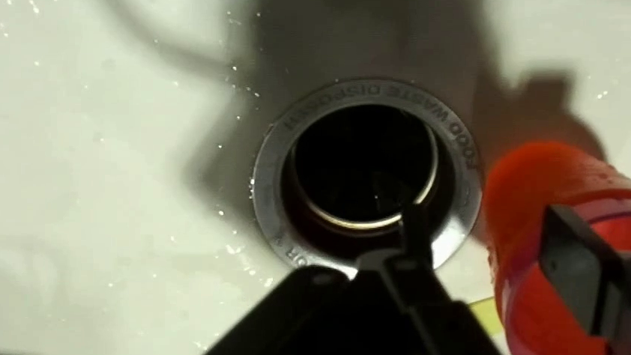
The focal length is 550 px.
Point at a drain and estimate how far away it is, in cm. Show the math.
Location: (369, 151)
Edges: (253, 185), (479, 165)
Span in the image = √((479 − 253)² + (185 − 165)²) = 227 px
Actual span ≈ 10.9 cm
Distance from the camera = focal length × actual span ÷ span in the image = 550 × 10.9 ÷ 227 = 26.4 cm
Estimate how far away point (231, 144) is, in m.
0.251
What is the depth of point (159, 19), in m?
0.225
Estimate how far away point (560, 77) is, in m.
0.254
